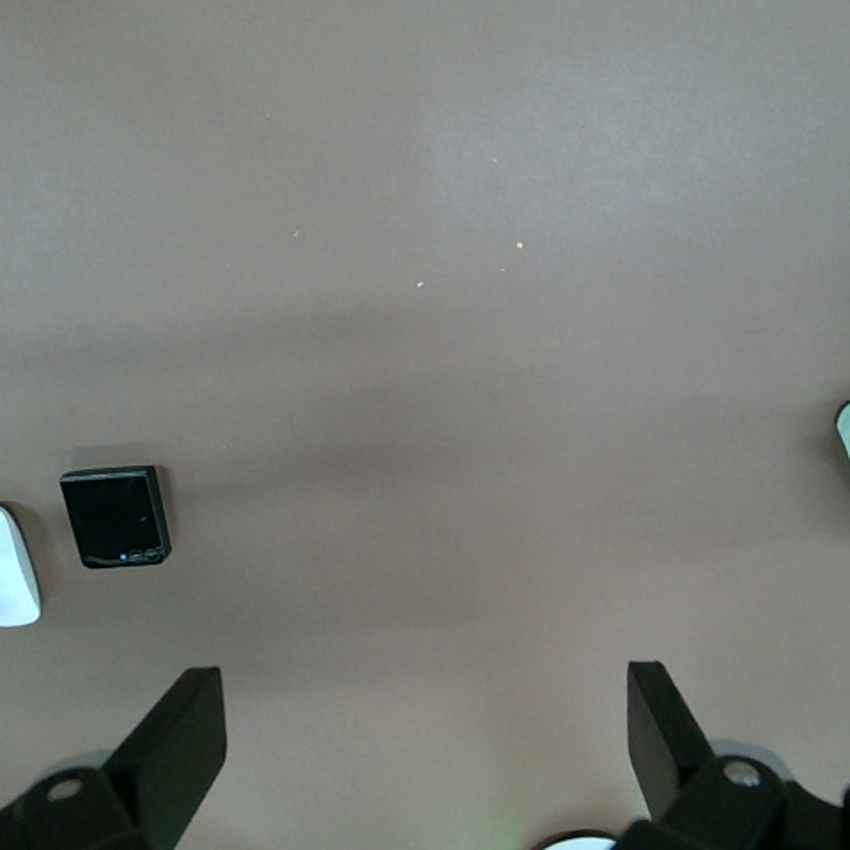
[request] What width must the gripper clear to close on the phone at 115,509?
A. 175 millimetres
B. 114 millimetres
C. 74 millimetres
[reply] C.
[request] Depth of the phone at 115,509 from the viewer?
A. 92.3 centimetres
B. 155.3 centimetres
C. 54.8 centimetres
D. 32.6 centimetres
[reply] C.
